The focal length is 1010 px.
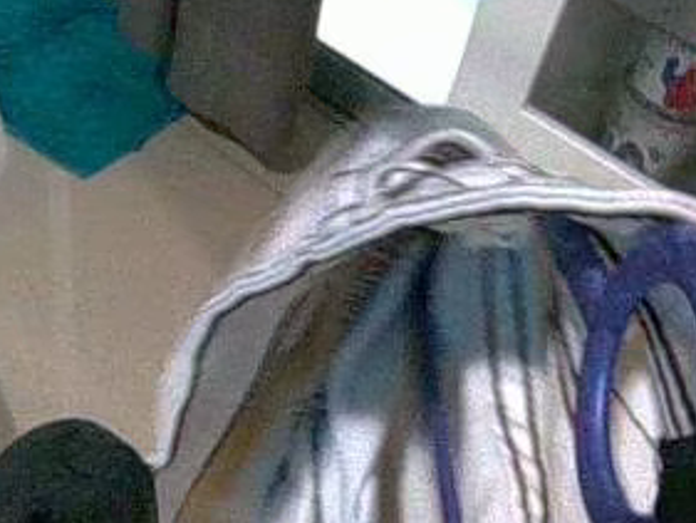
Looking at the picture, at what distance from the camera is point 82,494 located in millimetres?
84

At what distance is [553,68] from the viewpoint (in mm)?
763

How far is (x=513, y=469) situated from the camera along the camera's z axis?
145 millimetres

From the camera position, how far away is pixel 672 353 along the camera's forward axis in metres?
0.12

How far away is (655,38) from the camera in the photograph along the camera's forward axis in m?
0.80

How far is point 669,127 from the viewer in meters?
0.85

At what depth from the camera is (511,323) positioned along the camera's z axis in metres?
0.16

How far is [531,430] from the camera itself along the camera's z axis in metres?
0.15

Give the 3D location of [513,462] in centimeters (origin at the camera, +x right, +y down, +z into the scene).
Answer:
(2.5, 3.0, 14.5)

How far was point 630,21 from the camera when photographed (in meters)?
0.79
